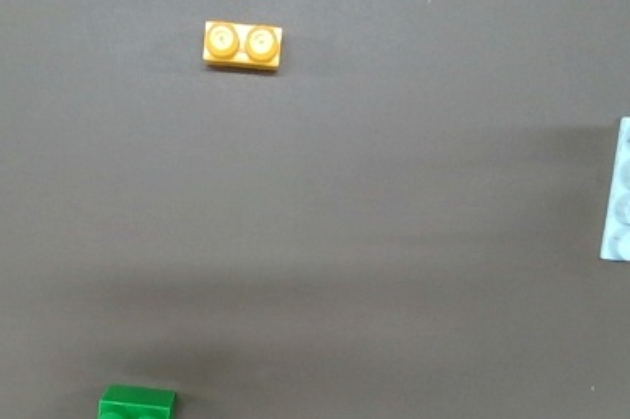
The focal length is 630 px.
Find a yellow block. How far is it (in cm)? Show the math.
Pixel: (250, 47)
Edge pixels: (204, 42), (279, 49)
Size in the image = √((279 − 204)² + (49 − 42)²) = 75 px
Real size ≈ 6.0 cm
Depth = focal length × real size ÷ size in the image = 630 × 6.0 ÷ 75 = 50.4 cm
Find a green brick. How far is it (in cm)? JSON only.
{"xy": [135, 411], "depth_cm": 54.5}
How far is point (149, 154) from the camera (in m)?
0.553
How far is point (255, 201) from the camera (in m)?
0.559
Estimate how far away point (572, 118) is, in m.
0.549
